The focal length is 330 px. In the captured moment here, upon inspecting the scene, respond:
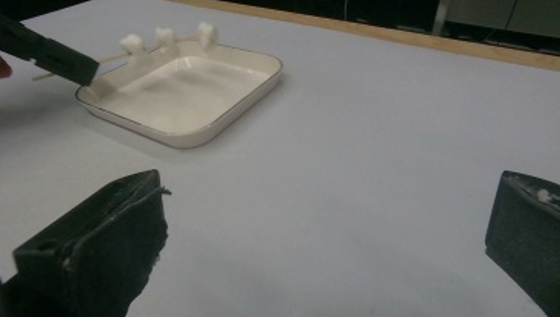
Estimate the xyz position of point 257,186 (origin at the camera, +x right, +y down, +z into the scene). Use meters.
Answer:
(-0.015, 0.019, 0.227)

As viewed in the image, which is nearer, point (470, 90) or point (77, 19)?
point (470, 90)

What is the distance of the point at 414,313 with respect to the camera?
157mm

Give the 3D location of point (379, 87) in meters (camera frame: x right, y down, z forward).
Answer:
(0.097, -0.069, 0.321)

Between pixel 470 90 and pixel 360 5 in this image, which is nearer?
pixel 470 90

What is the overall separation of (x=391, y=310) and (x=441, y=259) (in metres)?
0.04

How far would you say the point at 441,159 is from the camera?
0.784ft

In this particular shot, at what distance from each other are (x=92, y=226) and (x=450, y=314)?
6.42 inches

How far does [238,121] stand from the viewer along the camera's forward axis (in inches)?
11.31

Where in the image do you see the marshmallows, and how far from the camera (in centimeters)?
(165, 37), 36.8 centimeters

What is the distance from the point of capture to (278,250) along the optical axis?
0.19 metres

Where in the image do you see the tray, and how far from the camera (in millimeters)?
(196, 137), 251 millimeters

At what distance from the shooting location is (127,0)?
57.4cm

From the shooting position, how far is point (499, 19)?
1.40m

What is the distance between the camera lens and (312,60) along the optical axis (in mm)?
372

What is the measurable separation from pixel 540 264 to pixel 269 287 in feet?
0.42

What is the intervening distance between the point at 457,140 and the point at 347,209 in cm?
11.6

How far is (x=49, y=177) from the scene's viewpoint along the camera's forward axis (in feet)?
0.80

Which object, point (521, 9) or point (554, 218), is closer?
point (554, 218)
